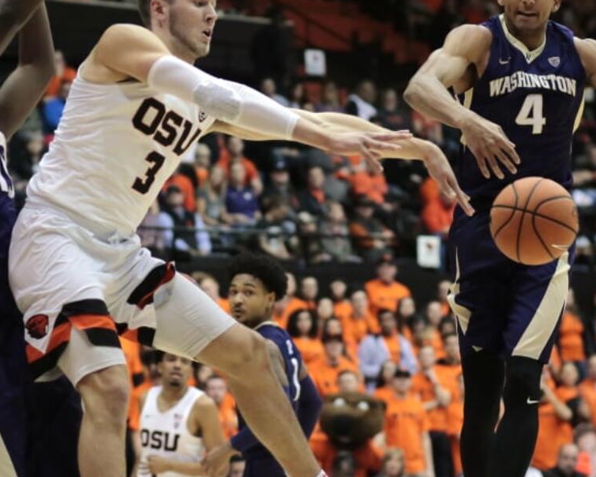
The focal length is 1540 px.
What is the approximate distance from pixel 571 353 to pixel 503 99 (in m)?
10.9

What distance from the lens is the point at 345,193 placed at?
18535 millimetres

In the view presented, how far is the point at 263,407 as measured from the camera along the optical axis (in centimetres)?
585

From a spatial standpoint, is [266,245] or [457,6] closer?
[266,245]

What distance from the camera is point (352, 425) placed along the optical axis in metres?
13.1

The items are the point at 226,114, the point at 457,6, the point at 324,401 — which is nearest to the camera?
the point at 226,114

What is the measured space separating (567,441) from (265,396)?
10.0 metres

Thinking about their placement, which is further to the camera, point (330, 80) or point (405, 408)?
point (330, 80)

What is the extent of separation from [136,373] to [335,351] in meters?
2.13

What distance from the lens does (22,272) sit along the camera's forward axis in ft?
18.5

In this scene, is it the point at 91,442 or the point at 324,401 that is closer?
the point at 91,442

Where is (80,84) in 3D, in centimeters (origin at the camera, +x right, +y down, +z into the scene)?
(-84, -59, 592)

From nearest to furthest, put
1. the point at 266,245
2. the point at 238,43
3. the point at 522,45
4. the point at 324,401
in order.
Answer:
the point at 522,45
the point at 324,401
the point at 266,245
the point at 238,43

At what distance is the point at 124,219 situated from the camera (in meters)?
5.87

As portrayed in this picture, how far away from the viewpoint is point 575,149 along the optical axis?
22356 mm

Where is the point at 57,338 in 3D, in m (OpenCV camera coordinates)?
(-0.86, 0.36, 5.50)

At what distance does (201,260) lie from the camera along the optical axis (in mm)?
15454

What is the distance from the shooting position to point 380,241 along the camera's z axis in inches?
708

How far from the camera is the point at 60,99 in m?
16.3

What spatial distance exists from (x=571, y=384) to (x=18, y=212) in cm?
1098

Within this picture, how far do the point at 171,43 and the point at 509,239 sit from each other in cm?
159

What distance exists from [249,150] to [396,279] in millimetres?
2616

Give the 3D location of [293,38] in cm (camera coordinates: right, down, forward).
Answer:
(-7, -283, 2161)
